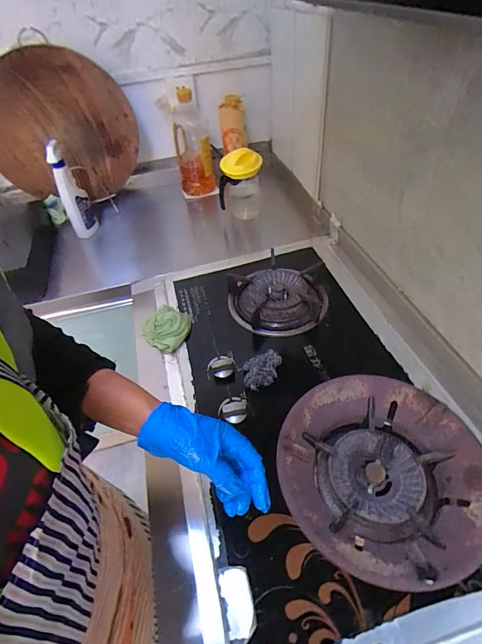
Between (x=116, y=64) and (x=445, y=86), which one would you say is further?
(x=116, y=64)

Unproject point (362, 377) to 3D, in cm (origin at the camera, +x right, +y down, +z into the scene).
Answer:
(17.6, 7.9, 51.5)

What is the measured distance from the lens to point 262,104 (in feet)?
3.559

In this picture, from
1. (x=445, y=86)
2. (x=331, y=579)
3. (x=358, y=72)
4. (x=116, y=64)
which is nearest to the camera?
(x=331, y=579)

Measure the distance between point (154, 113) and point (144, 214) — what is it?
0.964 ft

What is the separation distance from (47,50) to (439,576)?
126.0cm

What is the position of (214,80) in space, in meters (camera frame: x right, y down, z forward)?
(-0.079, -0.703, 1.042)

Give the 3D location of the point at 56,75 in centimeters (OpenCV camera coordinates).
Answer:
(-46.9, -62.7, 90.9)

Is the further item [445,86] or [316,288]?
[316,288]

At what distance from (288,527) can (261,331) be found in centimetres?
34.4

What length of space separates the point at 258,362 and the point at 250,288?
0.591 feet

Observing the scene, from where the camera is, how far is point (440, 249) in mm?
565

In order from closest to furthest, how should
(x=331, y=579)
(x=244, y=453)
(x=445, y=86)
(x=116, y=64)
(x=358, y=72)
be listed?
1. (x=244, y=453)
2. (x=331, y=579)
3. (x=445, y=86)
4. (x=358, y=72)
5. (x=116, y=64)

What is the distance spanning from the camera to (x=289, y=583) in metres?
0.423

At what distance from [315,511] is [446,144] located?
0.509 m

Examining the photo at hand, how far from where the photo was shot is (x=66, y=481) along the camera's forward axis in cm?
25.8

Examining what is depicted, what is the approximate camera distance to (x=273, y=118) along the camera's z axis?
112.7 centimetres

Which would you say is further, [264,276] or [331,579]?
[264,276]

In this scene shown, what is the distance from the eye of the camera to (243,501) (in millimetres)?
365

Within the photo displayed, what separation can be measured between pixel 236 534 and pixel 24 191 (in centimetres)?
108.1

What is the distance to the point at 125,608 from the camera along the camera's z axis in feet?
1.542

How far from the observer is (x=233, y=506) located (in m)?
0.367

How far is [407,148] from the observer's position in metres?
0.566
